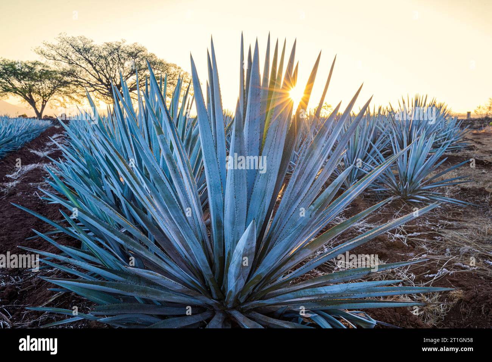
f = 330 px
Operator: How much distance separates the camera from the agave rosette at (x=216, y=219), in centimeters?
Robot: 130
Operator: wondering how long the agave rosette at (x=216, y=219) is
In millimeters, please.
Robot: 1650
